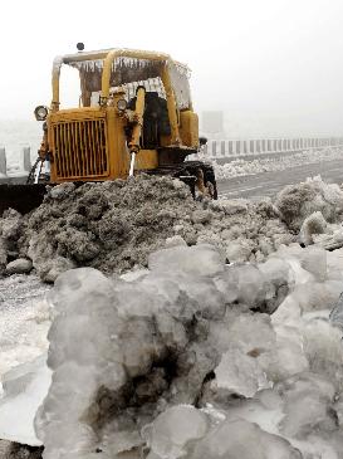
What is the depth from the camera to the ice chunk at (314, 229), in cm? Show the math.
Edges: (299, 240), (325, 218)
True size parallel to the image plane: about 31.1 cm
Size in the image = sqrt((325 - 299)^2 + (240 - 218)^2) = 34 px
Focal length: about 570 px
Distance from the camera = focal length * true size / size in the image = 570 * 31.1 / 34 = 521.4 cm
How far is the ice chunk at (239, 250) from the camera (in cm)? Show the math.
Edges: (226, 253), (253, 253)
True size parallel to the image plane: about 23.7 cm
Size in the image = 253 - 226 = 27 px
Distance from the camera = focal length * true size / size in the image = 570 * 23.7 / 27 = 500.3 cm
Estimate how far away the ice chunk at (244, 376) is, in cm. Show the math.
Edges: (214, 380), (267, 380)
True size parallel to the image plane: about 16.3 cm
Size in the image = 267 - 214 = 53 px
Distance from the camera = focal length * true size / size in the image = 570 * 16.3 / 53 = 175.3 cm
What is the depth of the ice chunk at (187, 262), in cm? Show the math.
Edges: (148, 260), (225, 260)
True size parallel to the image plane: about 30.2 cm
Size in the image = 225 - 148 = 77 px
Distance from the camera = focal length * true size / size in the image = 570 * 30.2 / 77 = 223.6 cm
